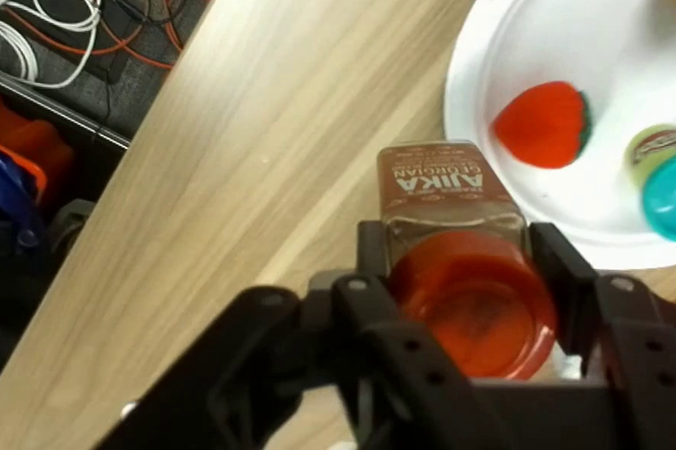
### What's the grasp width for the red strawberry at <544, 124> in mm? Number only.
50

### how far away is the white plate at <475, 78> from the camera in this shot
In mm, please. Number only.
289

